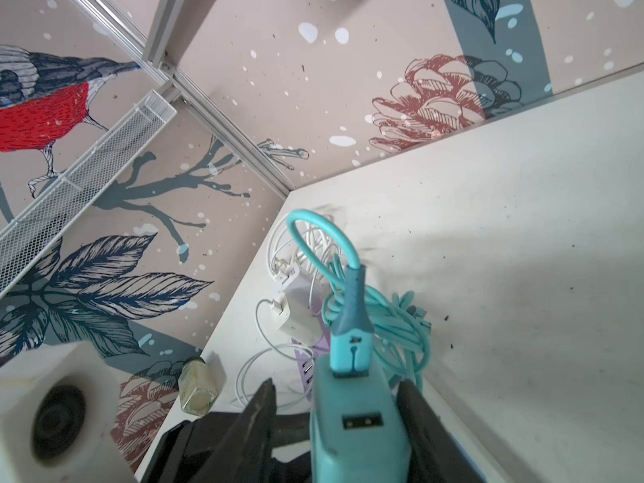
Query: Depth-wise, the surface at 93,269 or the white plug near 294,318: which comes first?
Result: white plug near 294,318
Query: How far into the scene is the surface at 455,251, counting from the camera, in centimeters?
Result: 31.2
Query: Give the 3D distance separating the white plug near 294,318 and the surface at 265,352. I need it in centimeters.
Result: 17.6
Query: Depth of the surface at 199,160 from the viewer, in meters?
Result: 0.692
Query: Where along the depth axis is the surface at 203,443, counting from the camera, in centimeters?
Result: 12.9
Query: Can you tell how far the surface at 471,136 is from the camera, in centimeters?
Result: 39.9
